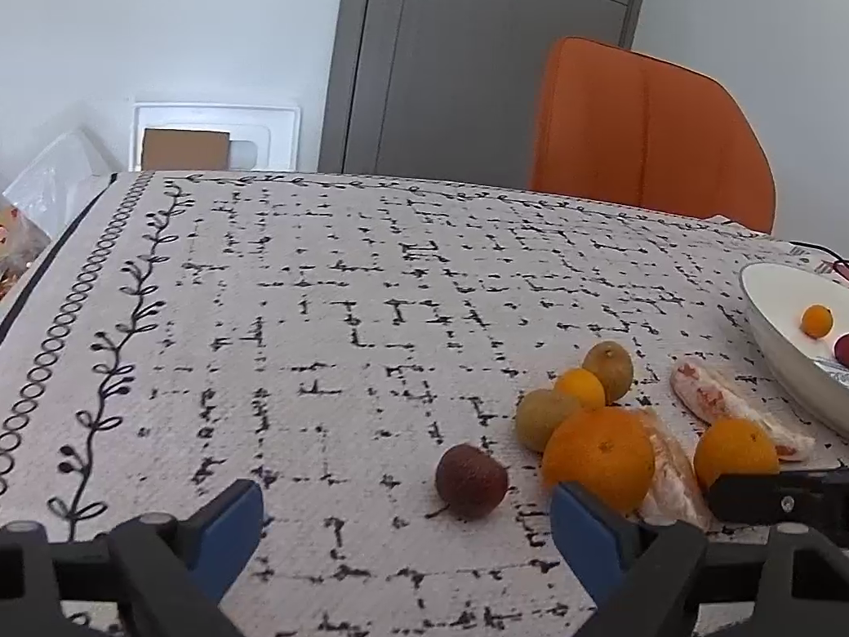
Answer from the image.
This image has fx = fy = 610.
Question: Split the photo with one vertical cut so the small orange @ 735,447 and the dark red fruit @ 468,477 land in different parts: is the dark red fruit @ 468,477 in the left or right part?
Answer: left

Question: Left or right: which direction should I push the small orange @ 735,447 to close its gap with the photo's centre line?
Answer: left

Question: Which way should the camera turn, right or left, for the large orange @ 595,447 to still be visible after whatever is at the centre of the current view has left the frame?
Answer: right

